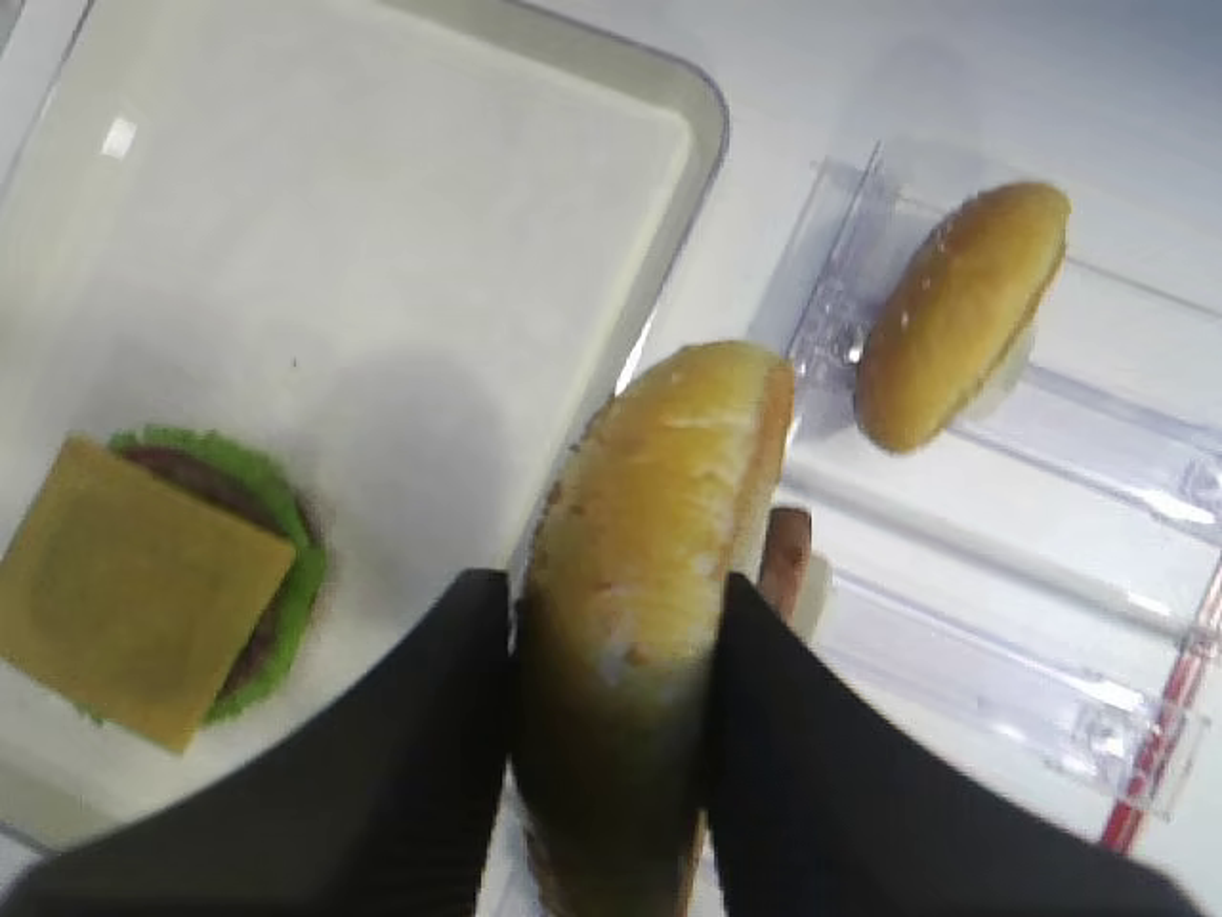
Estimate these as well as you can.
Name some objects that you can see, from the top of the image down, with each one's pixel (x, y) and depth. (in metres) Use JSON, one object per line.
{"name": "white tray", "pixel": [398, 253], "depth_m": 0.372}
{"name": "brown burger patty", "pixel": [176, 467], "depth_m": 0.337}
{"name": "green lettuce", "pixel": [260, 474], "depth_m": 0.346}
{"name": "brown sausage", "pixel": [787, 549], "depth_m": 0.270}
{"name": "yellow cheese slice", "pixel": [132, 597], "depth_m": 0.319}

